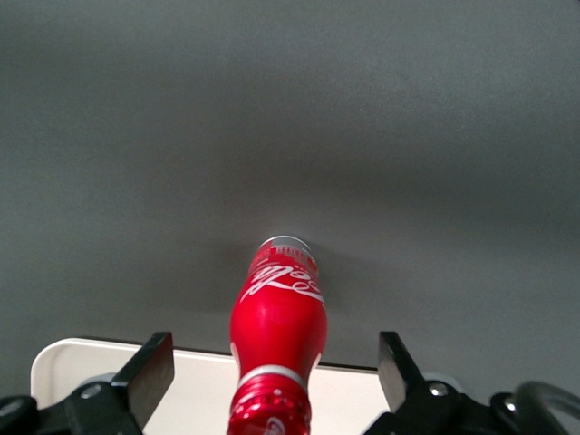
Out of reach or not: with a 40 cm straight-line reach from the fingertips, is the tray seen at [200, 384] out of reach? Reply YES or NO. NO
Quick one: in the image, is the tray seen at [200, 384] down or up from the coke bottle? down
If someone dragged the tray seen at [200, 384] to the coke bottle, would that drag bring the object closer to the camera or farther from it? closer
